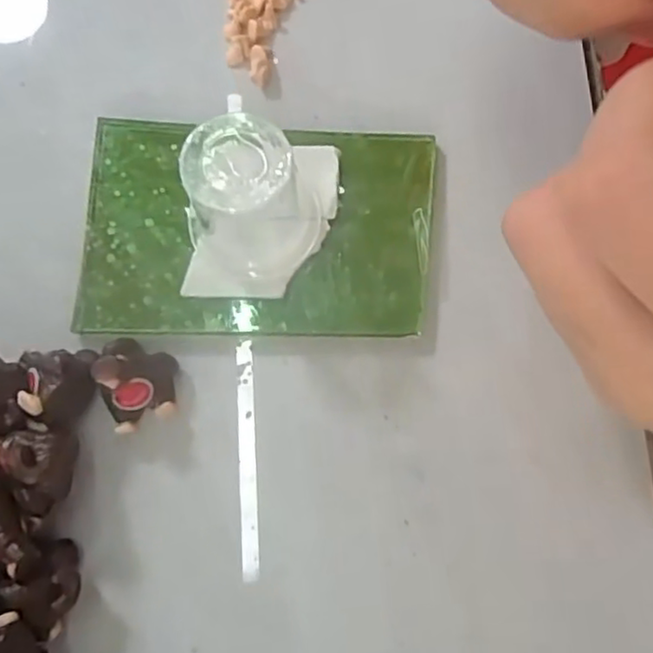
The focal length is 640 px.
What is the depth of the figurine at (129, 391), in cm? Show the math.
Endpoints: (128, 337), (128, 433)
True size ≈ 2.6 cm
Size in the image = 433 - 337 = 96 px
Depth = focal length * true size / size in the image = 640 * 2.6 / 96 = 17.3 cm
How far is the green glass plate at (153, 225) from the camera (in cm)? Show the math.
Endpoints: (85, 223), (432, 241)
True size ≈ 10.5 cm
Size in the image = sqrt((432 - 85)^2 + (241 - 223)^2) = 347 px
Depth = focal length * true size / size in the image = 640 * 10.5 / 347 = 19.4 cm
